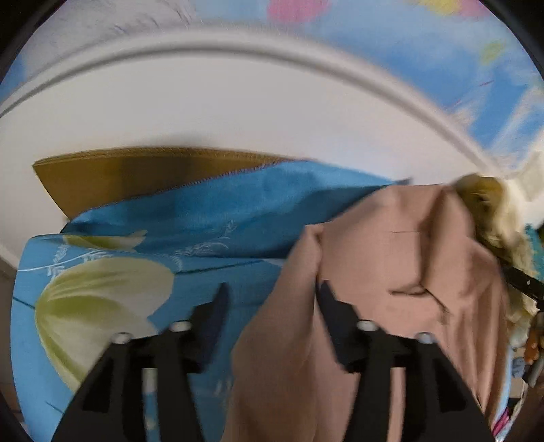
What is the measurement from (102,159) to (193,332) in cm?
16.9

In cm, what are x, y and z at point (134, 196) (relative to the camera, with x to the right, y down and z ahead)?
(-13.1, -3.5, 17.0)

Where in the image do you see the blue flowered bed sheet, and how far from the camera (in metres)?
[204, 218], 0.183 metres

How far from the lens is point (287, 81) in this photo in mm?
121

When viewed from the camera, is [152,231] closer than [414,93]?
No

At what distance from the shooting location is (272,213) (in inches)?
7.44

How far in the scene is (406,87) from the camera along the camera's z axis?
0.368 feet

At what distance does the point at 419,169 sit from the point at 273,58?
18.6 centimetres

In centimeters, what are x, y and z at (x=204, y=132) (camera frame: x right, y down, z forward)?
(-5.4, -8.1, 15.1)

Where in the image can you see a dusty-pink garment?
[391, 272]

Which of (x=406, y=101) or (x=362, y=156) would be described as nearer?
(x=406, y=101)

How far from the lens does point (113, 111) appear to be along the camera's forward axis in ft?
0.39

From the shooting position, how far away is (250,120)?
146mm

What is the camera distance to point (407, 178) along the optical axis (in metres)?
0.20

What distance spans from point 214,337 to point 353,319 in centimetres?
6.5

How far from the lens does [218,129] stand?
151 millimetres

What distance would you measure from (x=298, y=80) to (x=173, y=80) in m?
0.09

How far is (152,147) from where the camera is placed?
14.8cm
